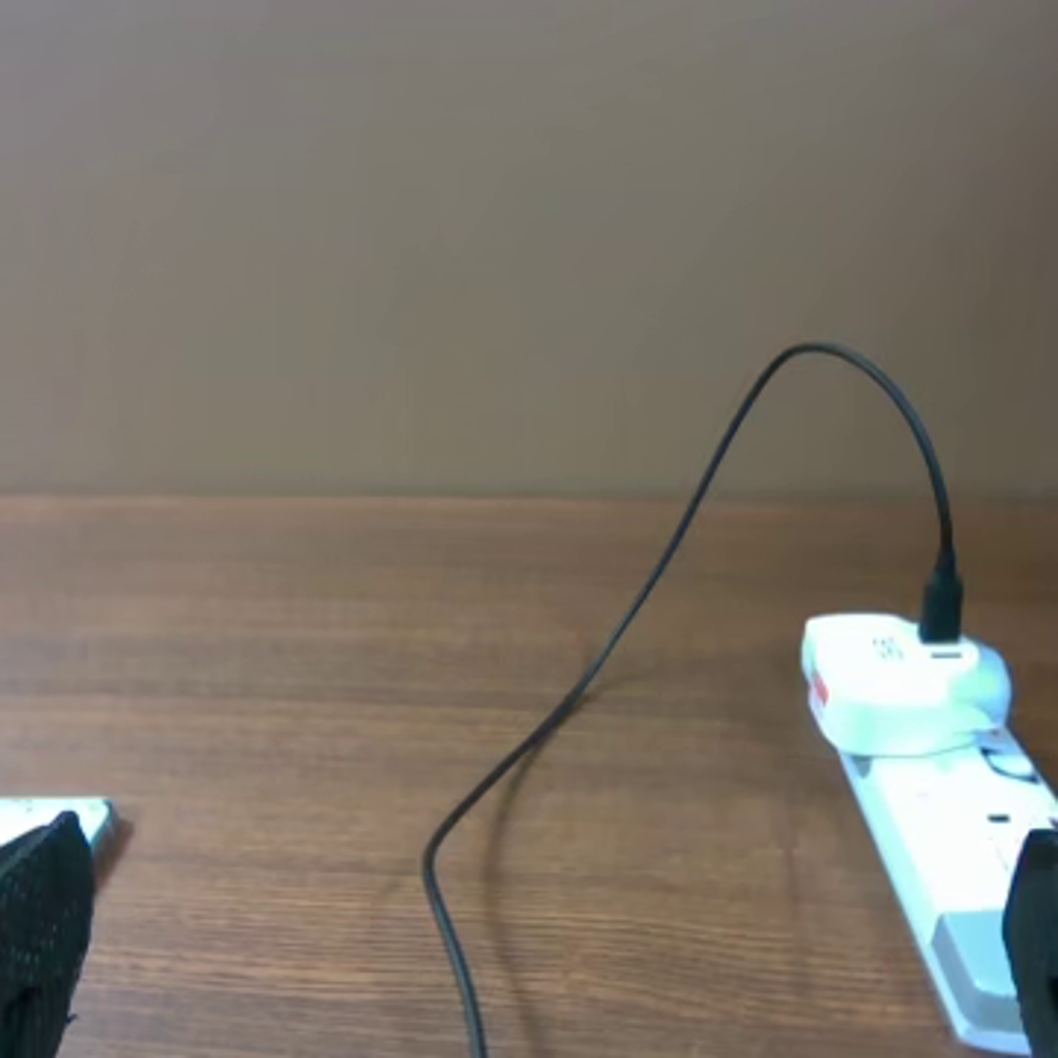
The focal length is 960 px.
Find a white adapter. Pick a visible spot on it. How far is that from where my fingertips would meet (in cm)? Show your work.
Where the fingertips would meet: pixel (546, 877), depth ≈ 9.5 cm
White adapter: pixel (906, 695), depth ≈ 33.9 cm
Ahead = object depth − fingertip depth = 33.9 − 9.5 = 24.4 cm
Right of the fingertips ≈ 12.8 cm
Down from the fingertips ≈ 2.5 cm
Total distance = √(ahead² + right² + down²) = √(24.4² + 12.8² + 2.5²) = 27.7 cm
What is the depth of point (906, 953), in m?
0.304
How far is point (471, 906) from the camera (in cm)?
32.6
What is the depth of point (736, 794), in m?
0.372
